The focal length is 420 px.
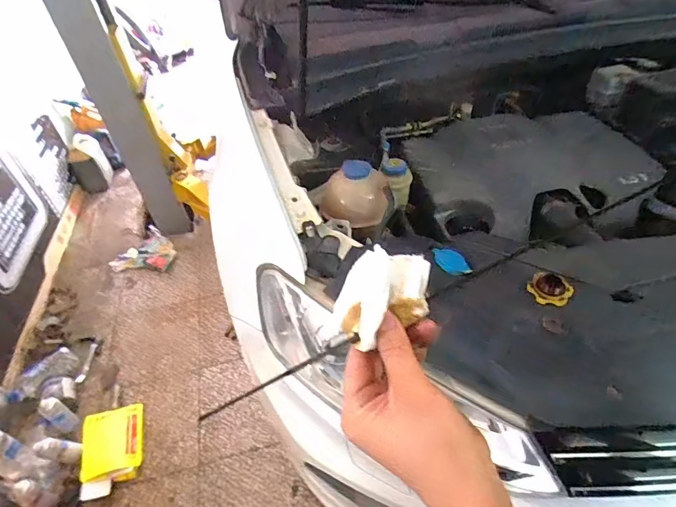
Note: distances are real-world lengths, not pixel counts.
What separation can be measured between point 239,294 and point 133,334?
1.235m

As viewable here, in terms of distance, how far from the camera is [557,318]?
0.637m

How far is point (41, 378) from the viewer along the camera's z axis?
1656mm

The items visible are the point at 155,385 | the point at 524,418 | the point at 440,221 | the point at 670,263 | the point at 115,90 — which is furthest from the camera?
the point at 115,90

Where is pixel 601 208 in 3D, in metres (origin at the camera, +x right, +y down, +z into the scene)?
(0.588, -0.099, 0.927)

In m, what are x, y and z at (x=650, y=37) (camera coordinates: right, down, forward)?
(0.886, -0.612, 1.178)

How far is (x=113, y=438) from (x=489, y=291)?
4.747 ft

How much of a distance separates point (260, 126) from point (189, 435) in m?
1.143

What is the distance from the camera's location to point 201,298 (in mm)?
1984

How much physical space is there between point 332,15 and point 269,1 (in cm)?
20.7

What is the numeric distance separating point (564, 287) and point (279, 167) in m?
0.582

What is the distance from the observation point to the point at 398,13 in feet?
4.162

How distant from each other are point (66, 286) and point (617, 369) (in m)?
2.273

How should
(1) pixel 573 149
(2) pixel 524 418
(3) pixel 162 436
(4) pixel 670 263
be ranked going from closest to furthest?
(2) pixel 524 418 → (4) pixel 670 263 → (1) pixel 573 149 → (3) pixel 162 436

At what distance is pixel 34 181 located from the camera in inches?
88.43

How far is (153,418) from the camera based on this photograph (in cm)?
155.3

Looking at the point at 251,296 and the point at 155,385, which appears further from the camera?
the point at 155,385

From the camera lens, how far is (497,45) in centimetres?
110.2

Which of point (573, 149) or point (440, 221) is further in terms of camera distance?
point (573, 149)

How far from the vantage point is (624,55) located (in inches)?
45.70

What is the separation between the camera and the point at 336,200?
87.4 centimetres

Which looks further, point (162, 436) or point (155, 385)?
point (155, 385)

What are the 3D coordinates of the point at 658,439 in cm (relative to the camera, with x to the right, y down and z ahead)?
(42.9, 24.9, 55.7)
